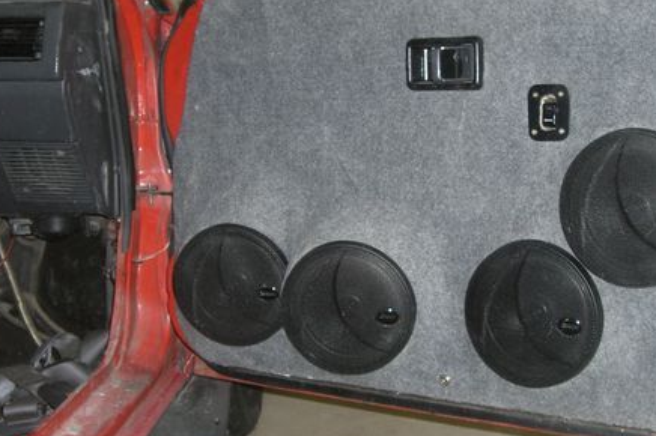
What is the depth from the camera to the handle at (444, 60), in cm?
133.3
